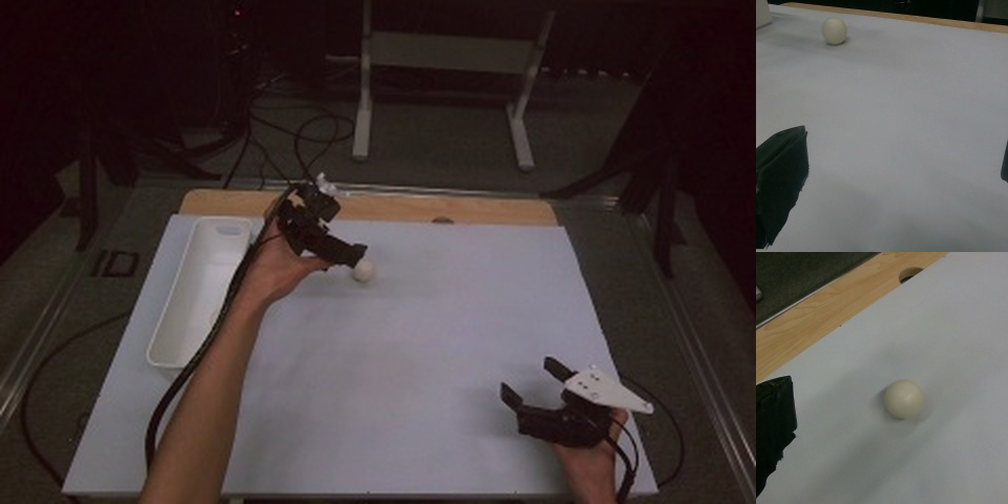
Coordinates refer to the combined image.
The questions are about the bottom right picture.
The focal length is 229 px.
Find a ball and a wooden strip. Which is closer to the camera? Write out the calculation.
Ball: at (903, 399), depth ≈ 21.9 cm
Wooden strip: at (782, 340), depth ≈ 32.8 cm
Compare the depths: 21.9 < 32.8
Answer: ball
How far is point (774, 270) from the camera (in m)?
1.30
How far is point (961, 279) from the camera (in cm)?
33.0
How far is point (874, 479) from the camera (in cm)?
22.3
